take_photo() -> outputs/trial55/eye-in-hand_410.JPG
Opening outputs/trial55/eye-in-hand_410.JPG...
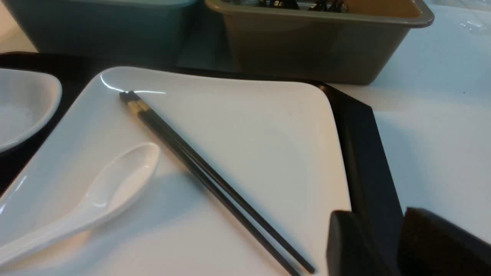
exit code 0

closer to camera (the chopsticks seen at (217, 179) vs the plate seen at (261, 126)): The chopsticks.
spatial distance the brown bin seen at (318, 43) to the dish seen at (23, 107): 31cm.
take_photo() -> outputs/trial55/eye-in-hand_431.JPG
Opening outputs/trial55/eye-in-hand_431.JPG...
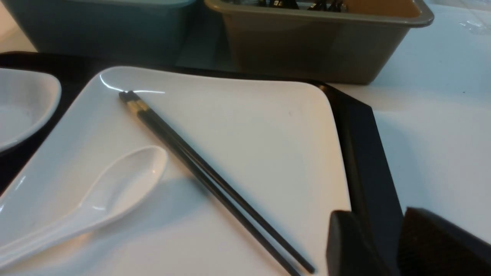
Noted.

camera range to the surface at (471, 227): 29cm.
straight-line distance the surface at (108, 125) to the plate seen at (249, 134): 14cm.
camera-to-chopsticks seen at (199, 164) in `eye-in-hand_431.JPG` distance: 31cm.
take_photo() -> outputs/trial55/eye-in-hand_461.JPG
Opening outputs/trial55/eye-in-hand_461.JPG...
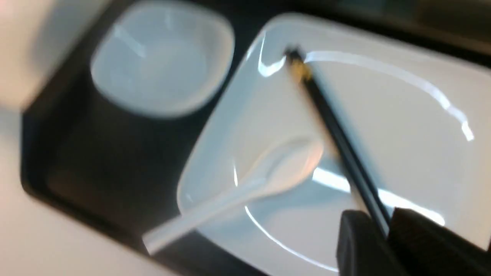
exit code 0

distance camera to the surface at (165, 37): 35cm.
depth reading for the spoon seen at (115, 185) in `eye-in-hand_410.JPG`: 28cm.
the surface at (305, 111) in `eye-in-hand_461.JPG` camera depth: 33cm.
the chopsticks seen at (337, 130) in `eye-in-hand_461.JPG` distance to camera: 31cm.
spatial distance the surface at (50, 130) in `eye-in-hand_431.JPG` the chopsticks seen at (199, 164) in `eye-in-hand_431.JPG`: 14cm.
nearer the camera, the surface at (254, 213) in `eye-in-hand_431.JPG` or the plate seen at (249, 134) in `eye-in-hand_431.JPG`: The surface at (254, 213) in `eye-in-hand_431.JPG`.
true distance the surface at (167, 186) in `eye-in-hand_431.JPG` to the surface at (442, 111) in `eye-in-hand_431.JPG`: 32cm.
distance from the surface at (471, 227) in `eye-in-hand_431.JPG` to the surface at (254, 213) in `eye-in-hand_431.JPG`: 18cm.
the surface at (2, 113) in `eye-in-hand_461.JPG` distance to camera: 34cm.
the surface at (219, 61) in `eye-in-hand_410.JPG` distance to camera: 46cm.
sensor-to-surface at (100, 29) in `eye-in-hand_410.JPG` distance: 37cm.
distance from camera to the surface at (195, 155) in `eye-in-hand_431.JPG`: 32cm.
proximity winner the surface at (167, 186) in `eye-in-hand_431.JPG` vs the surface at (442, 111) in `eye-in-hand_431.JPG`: The surface at (167, 186) in `eye-in-hand_431.JPG`.
